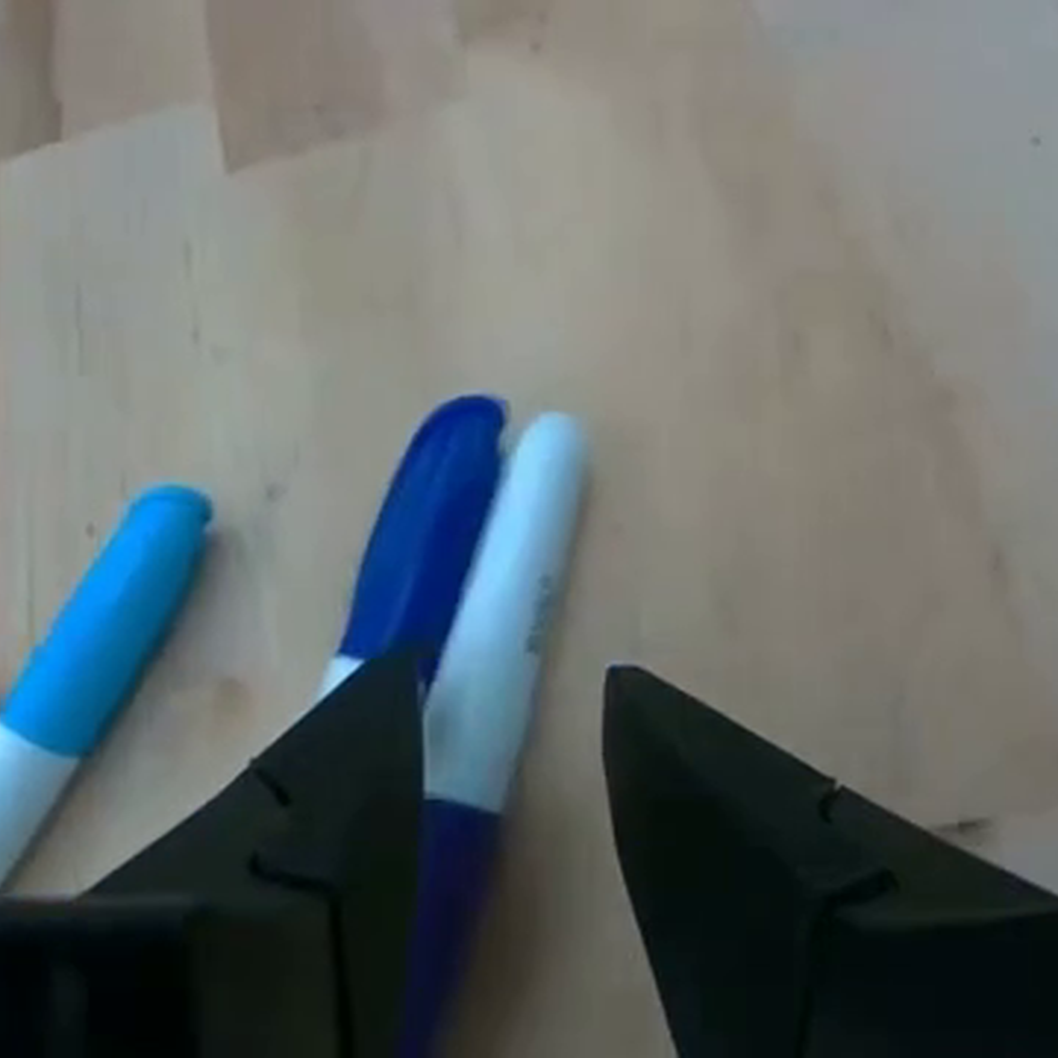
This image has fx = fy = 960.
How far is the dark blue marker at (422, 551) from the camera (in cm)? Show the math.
Actual size: about 1.4 cm
Edges: (371, 535), (469, 567)
Apparent size = sqrt((469 - 371)^2 + (567 - 535)^2) = 103 px
Distance from the camera = focal length * actual size / apparent size = 960 * 1.4 / 103 = 13.0 cm
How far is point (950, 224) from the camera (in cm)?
13.0
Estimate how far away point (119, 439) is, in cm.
14.6
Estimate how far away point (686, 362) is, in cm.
13.1
